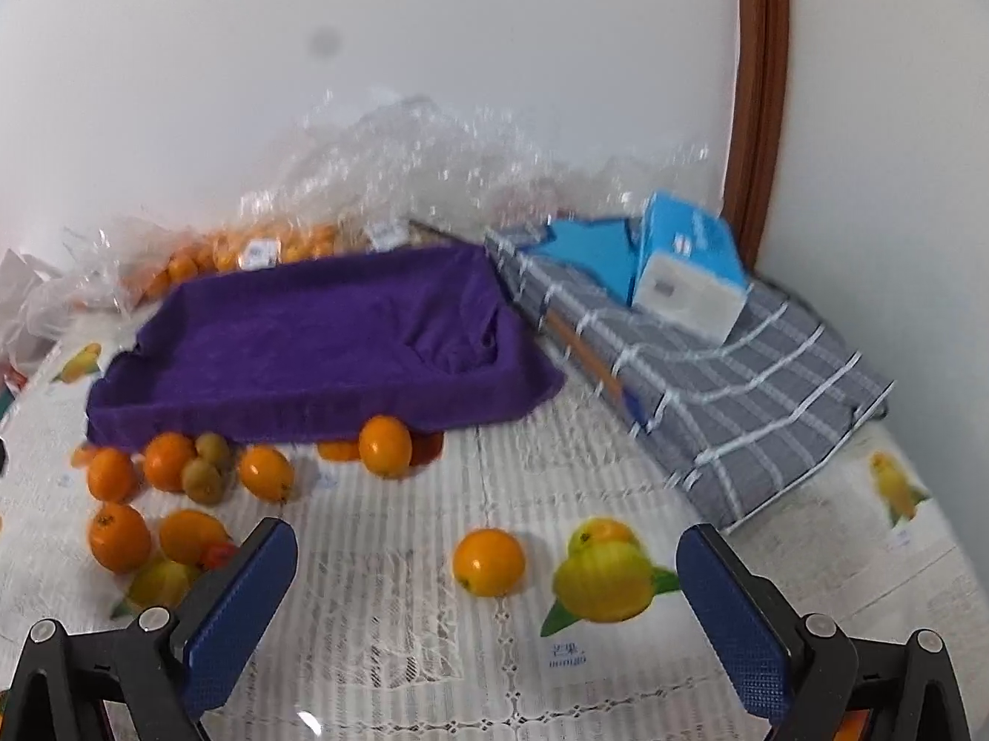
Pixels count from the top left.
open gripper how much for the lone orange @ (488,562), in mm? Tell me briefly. The estimated width of the lone orange @ (488,562) is 35mm.
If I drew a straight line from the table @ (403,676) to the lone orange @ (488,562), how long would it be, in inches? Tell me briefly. A string stretched from the table @ (403,676) to the lone orange @ (488,562) would measure 2.6in.
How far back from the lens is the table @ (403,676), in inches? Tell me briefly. From where the picture was taken, the table @ (403,676) is about 6.9in away.
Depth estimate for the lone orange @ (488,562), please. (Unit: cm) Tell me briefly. The lone orange @ (488,562) appears at a camera distance of 19.8cm.
